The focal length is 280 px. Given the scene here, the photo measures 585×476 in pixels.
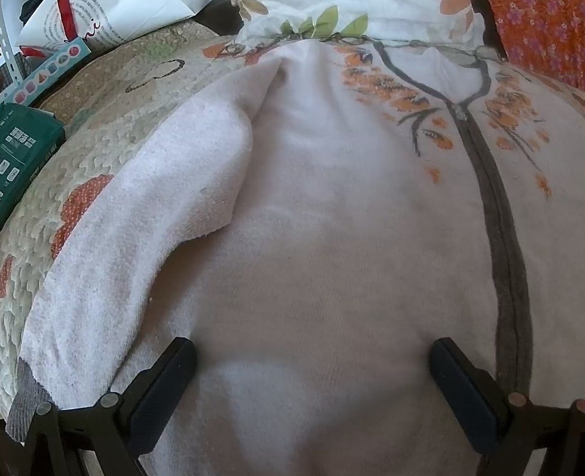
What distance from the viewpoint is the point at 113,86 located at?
0.39 meters

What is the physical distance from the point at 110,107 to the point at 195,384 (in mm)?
410

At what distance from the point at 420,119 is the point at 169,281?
214 mm

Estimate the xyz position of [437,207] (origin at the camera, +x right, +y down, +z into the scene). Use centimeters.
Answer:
(8.0, -1.8, 13.8)

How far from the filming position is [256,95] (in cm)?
21.0

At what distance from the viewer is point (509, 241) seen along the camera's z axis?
11.6 cm

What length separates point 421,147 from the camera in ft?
0.56

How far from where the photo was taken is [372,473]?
7.2cm

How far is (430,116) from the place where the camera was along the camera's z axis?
19.5 cm

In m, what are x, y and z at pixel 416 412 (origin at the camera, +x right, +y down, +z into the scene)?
(0.047, 0.067, 0.083)

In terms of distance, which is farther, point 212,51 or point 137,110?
point 212,51

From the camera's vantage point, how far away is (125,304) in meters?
0.11

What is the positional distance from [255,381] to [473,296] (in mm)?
104

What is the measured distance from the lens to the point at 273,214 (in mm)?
147

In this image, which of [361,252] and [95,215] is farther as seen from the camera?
[95,215]

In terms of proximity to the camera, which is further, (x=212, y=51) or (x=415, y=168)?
(x=212, y=51)

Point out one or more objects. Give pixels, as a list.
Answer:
- green box (2, 155)
- quilted cream cover (79, 173)
- grey zipper band (503, 262)

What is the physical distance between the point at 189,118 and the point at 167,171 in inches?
1.65
